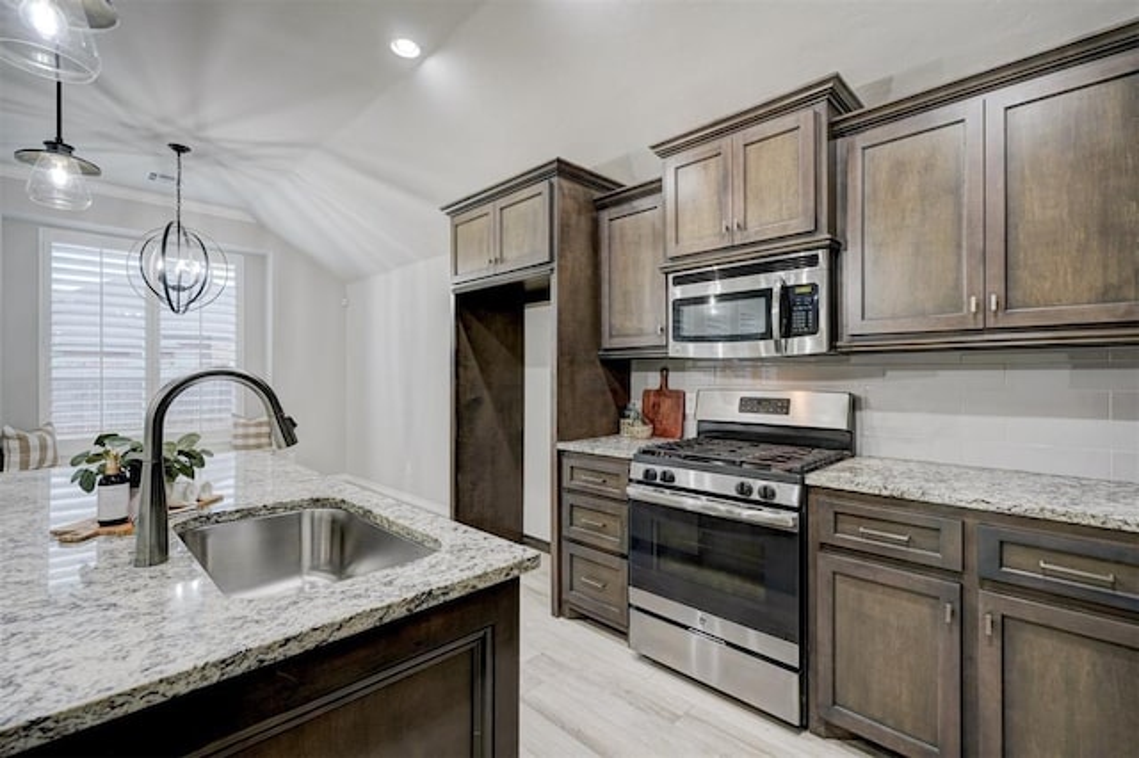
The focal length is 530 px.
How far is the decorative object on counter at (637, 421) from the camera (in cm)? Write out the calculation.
Edge pixels: (634, 402), (634, 438)
Real size ~ 21.8 cm
Size in pixels = 438 - 402 = 36 px
Distance = focal length * real size / size in pixels = 530 * 21.8 / 36 = 320.9 cm
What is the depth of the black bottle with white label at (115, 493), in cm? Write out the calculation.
Edge pixels: (113, 451), (113, 526)
Real size ~ 18.7 cm
Size in pixels = 526 - 451 = 75 px
Distance = focal length * real size / size in pixels = 530 * 18.7 / 75 = 132.1 cm
